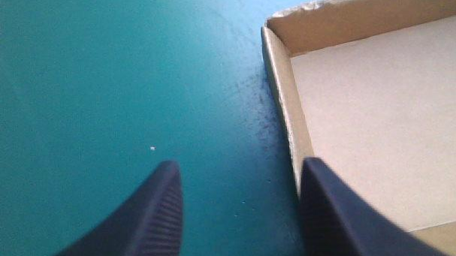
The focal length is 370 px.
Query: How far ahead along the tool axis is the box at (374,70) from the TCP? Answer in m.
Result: 0.227 m.
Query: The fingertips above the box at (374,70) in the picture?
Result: No.
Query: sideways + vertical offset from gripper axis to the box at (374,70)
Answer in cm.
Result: Right 12.7 cm and down 3.4 cm.
